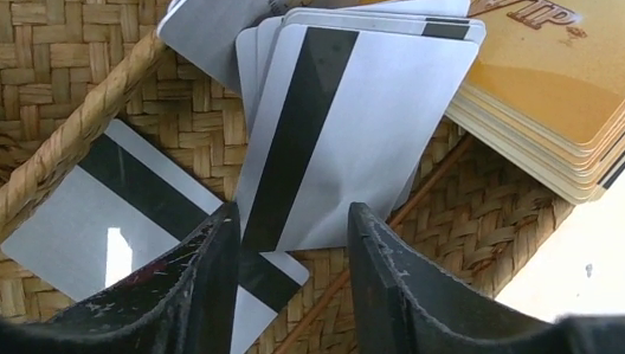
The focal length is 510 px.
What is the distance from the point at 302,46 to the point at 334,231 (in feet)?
0.229

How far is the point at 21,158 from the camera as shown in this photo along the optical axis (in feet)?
0.488

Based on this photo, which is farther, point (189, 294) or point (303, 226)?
point (303, 226)

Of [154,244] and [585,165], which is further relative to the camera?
[154,244]

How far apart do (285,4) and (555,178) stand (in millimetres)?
81

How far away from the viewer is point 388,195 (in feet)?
0.512

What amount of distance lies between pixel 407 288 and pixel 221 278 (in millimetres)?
43

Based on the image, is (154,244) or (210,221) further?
(154,244)

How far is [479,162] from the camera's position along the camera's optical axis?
177 mm

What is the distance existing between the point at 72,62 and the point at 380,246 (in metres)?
0.109

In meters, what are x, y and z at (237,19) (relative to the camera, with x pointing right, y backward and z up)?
(-0.015, -0.103, 0.032)

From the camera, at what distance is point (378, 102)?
0.128 m

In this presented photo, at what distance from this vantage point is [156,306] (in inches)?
3.06

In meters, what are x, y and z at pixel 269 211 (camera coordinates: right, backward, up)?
(-0.013, -0.150, -0.010)

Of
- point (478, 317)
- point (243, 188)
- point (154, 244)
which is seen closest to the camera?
point (478, 317)

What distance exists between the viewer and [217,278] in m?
0.104

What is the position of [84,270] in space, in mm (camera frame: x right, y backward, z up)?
(-73, -164, -30)

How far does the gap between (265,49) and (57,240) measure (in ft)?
0.317

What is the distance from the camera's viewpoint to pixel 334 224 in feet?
0.529

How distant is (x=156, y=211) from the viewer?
16.6cm

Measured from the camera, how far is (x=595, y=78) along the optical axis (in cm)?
12.7

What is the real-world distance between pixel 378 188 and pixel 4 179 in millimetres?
101

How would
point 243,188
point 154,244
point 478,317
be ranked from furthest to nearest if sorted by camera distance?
1. point 154,244
2. point 243,188
3. point 478,317
